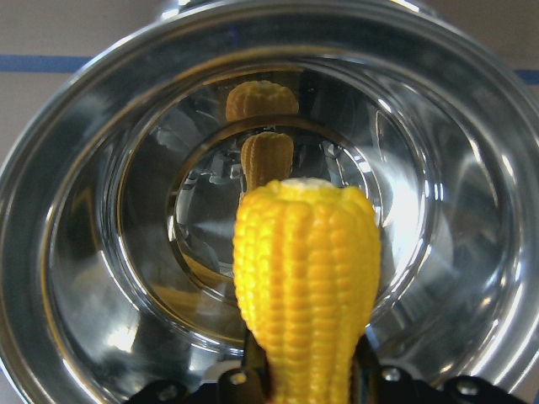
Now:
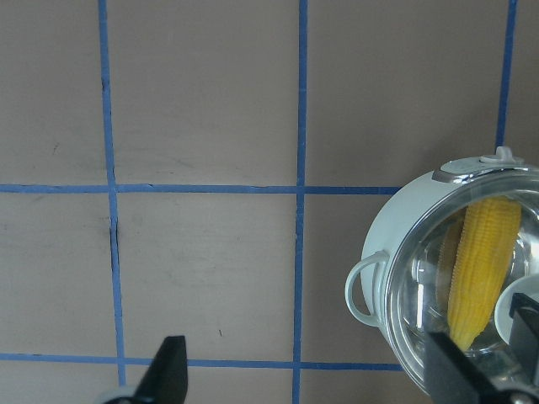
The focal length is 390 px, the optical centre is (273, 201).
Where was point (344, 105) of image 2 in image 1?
out of view
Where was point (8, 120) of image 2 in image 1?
out of view
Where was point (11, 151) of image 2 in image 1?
out of view
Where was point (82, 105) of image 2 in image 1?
out of view
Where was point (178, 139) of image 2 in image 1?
out of view
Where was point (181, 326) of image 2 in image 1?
out of view
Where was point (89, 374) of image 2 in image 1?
out of view
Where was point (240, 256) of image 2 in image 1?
out of view
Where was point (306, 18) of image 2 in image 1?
out of view
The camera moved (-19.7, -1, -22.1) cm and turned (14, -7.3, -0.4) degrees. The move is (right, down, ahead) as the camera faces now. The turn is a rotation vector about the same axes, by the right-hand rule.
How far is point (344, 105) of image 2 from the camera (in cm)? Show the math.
In image 1: out of view, so can't triangulate
Estimated depth ≈ 47.4 cm
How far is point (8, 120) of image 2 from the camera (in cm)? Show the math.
In image 1: out of view, so can't triangulate
Estimated depth ≈ 49.1 cm
